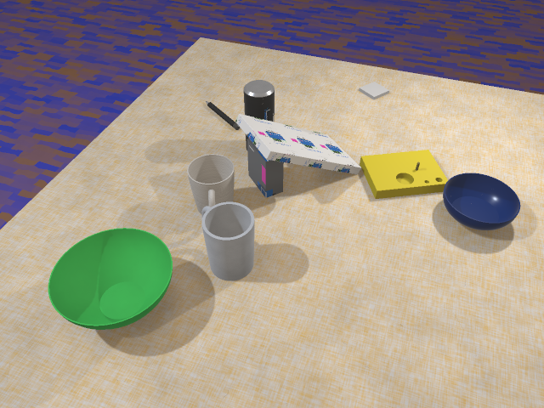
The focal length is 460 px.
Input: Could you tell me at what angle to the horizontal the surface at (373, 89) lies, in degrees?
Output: 0°
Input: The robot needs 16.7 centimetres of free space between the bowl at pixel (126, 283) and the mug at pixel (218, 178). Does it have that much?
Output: no
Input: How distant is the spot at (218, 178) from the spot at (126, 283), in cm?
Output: 22.8 centimetres
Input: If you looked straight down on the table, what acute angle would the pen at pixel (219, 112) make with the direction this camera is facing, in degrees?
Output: 37°
